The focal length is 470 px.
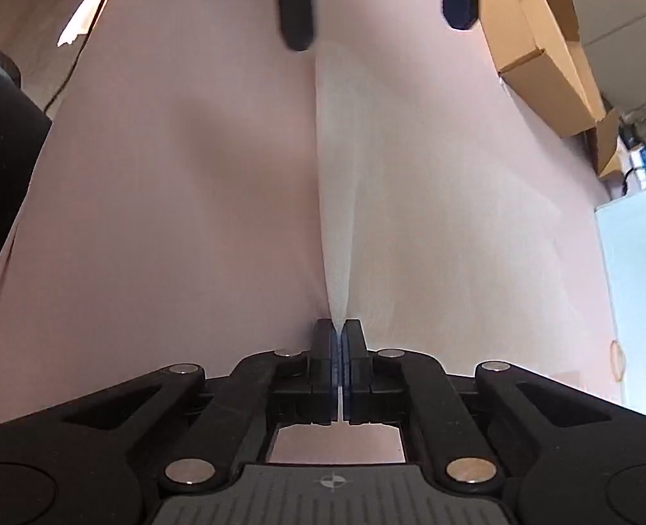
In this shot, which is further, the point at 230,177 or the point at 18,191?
the point at 18,191

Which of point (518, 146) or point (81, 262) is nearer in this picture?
point (81, 262)

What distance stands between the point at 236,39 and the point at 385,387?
158 millimetres

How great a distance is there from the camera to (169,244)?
144 millimetres

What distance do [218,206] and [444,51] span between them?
0.253 m

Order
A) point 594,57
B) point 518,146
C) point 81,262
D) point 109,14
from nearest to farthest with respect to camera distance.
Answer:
point 81,262
point 109,14
point 518,146
point 594,57

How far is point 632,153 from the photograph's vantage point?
0.710 meters

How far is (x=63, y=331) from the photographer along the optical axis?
0.116 meters

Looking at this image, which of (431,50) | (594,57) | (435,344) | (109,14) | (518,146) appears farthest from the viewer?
(594,57)

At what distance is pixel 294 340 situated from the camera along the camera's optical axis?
0.542 ft

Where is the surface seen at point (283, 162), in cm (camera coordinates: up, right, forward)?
(3.9, -1.6, 18.5)

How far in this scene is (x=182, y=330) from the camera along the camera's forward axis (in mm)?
139

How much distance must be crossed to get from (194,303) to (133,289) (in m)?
0.020

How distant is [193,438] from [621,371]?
509 millimetres

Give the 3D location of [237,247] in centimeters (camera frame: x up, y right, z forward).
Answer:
(0.5, -2.9, 16.0)

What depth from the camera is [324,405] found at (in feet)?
0.348

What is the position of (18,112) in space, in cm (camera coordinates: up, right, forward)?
(12.0, -25.7, 32.8)

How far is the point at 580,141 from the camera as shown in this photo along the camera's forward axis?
58.5 centimetres

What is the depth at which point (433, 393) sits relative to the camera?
86 millimetres

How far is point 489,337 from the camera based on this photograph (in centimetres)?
23.7

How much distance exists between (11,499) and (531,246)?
34.2 centimetres

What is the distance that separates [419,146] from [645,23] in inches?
89.86

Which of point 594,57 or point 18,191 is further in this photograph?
point 594,57
